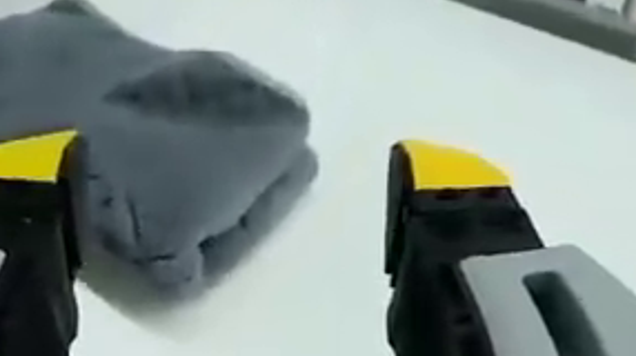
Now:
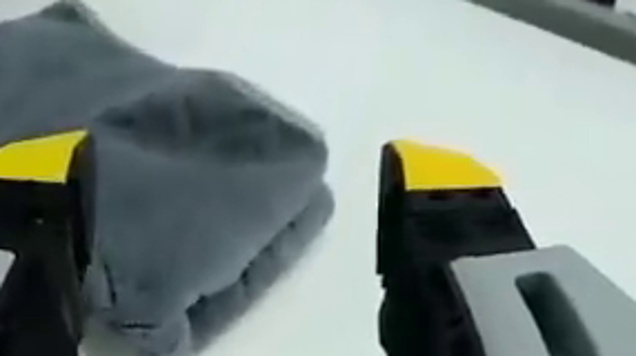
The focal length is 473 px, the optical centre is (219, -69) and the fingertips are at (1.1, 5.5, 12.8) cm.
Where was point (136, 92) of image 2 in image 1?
[138, 72]
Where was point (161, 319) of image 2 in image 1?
[177, 251]
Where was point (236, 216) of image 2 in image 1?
[233, 169]
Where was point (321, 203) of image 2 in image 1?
[306, 163]
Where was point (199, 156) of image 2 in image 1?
[196, 120]
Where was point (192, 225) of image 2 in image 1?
[195, 175]
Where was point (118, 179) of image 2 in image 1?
[127, 140]
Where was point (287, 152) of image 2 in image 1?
[273, 116]
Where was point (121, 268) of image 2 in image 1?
[143, 205]
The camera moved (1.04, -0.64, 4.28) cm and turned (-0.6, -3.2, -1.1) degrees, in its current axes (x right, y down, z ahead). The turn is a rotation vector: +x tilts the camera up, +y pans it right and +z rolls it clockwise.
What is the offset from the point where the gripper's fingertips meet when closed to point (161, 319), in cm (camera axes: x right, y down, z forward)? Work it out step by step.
In image 1: (177, 251)
Lens distortion: too large to triangulate
Estimated depth ≈ 13.6 cm
Right of the camera ≈ -2.3 cm
Down from the camera ≈ 15.0 cm
Offset = (right, down, depth) − fingertips = (-2.3, 15.0, 13.6) − (1.1, 5.5, 12.8) = (-3.4, 9.5, 0.8) cm
Between the fingers? no
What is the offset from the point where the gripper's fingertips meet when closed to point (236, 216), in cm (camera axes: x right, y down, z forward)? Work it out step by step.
In image 1: (233, 169)
Lens distortion: too large to triangulate
Estimated depth ≈ 19.5 cm
Right of the camera ≈ 0.8 cm
Down from the camera ≈ 13.6 cm
Offset = (right, down, depth) − fingertips = (0.8, 13.6, 19.5) − (1.1, 5.5, 12.8) = (-0.3, 8.1, 6.7) cm
Between the fingers? no
